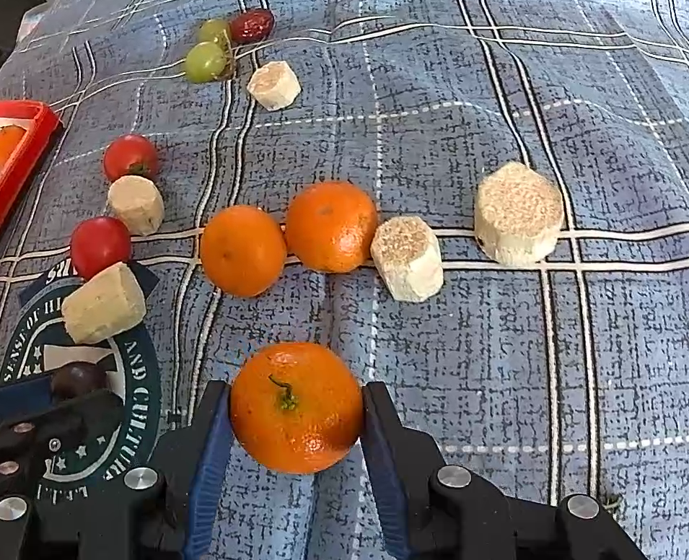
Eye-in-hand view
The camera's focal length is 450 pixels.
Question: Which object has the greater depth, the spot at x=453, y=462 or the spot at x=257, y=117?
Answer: the spot at x=257, y=117

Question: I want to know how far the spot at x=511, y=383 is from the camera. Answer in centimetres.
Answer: 15.3 centimetres

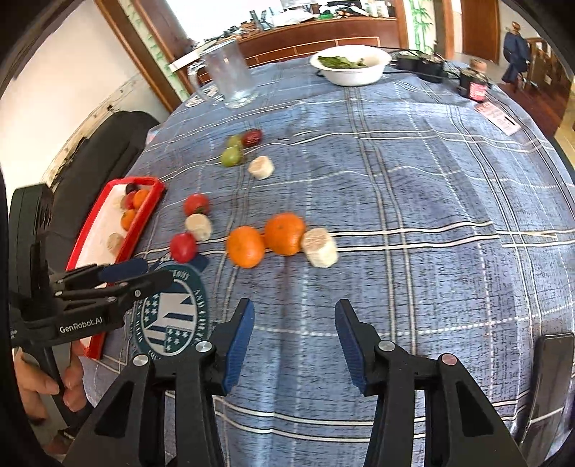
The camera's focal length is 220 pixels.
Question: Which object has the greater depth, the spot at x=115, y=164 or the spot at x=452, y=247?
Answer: the spot at x=115, y=164

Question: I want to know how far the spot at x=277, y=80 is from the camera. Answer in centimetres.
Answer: 40.8 centimetres

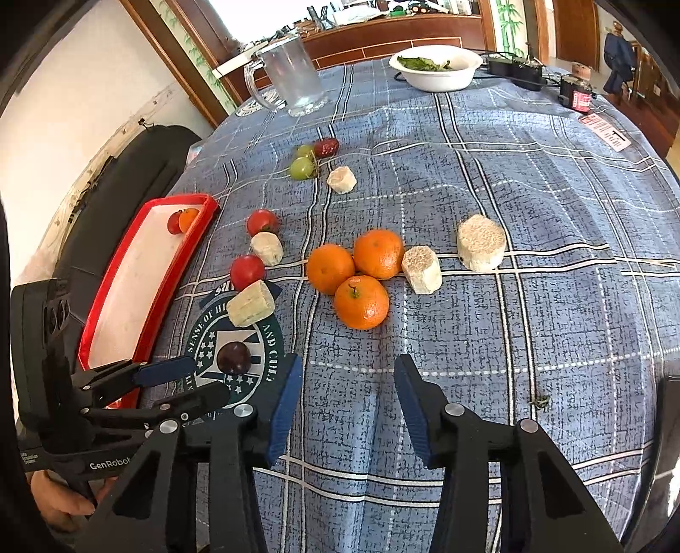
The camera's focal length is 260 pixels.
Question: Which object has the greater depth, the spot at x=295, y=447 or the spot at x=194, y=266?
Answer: the spot at x=194, y=266

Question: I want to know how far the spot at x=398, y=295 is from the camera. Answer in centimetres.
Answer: 18.1 centimetres

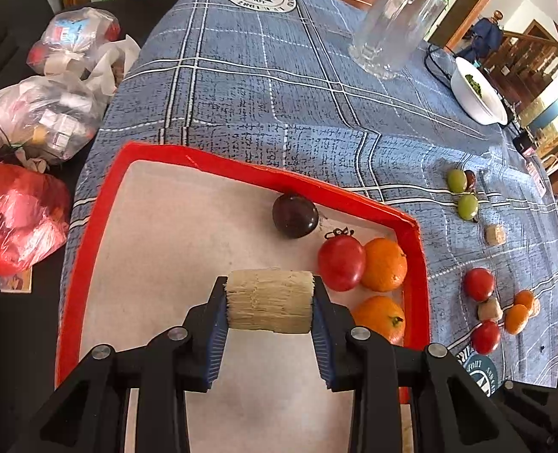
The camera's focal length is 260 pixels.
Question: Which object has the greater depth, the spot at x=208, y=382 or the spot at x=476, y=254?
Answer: the spot at x=476, y=254

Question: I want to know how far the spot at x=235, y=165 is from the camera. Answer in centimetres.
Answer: 13.7 centimetres

